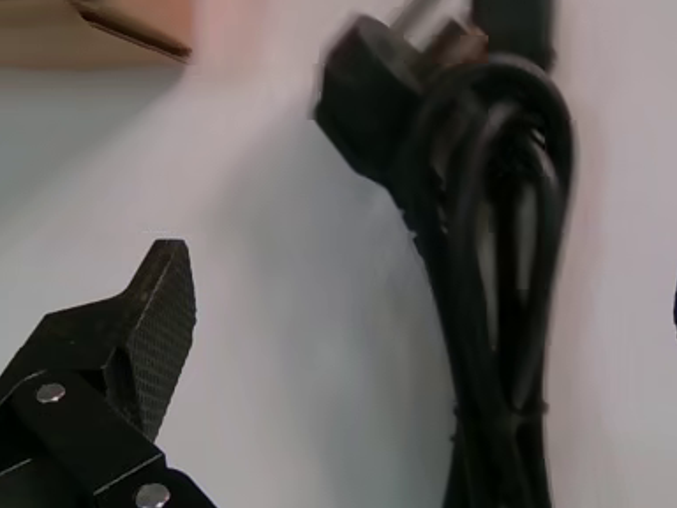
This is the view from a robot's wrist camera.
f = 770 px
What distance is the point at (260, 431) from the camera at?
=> 23 cm
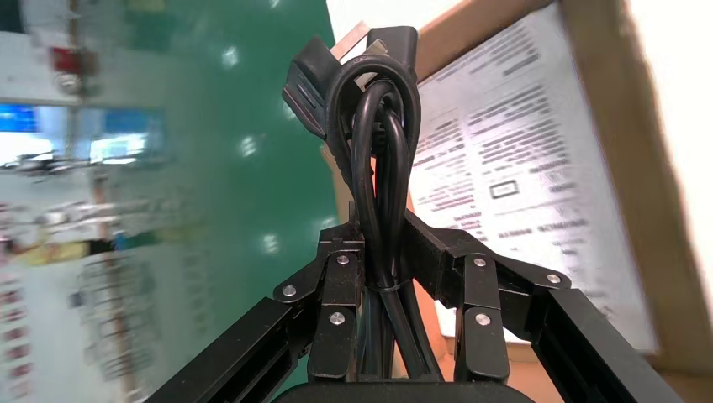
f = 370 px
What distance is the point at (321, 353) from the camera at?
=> 8 cm
